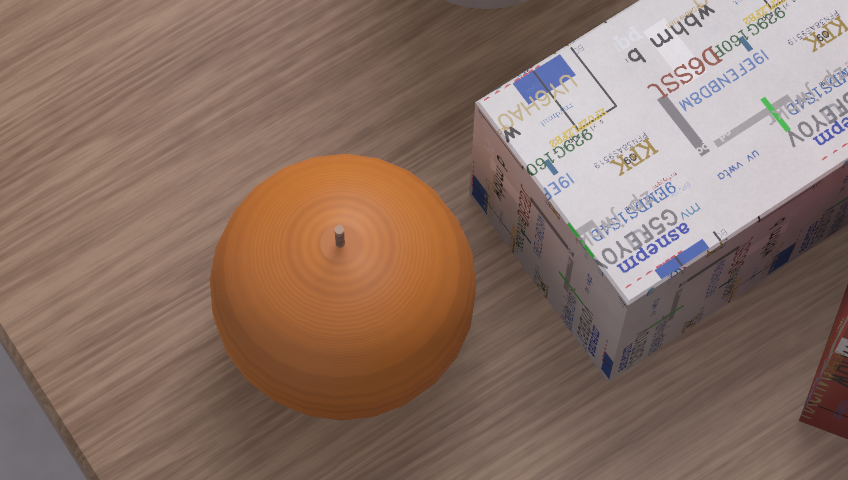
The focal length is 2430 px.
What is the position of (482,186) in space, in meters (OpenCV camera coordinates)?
(0.017, -0.015, 0.703)

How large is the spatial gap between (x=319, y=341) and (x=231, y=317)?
0.092 ft

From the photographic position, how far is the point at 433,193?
0.67 metres

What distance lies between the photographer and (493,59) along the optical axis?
0.74 metres

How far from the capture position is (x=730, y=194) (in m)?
0.65

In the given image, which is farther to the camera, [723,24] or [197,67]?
[197,67]

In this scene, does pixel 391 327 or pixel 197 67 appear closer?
pixel 391 327

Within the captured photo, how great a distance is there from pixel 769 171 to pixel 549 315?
3.53 inches

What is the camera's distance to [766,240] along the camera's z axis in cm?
67.3

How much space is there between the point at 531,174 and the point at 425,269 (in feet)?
0.13

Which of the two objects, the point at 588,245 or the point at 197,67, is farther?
the point at 197,67

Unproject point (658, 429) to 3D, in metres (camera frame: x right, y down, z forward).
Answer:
(0.067, 0.054, 0.697)

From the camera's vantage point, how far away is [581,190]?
650mm

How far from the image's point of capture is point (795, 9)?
67.0 centimetres

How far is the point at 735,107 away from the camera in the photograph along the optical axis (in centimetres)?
65.9

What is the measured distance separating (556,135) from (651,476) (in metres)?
0.11

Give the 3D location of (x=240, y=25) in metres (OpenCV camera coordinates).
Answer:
(-0.056, -0.066, 0.742)

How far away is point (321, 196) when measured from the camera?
651 mm

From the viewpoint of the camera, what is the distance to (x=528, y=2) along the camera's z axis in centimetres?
74.6

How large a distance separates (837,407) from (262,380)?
16.0 centimetres

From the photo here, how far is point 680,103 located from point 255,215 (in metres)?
0.12
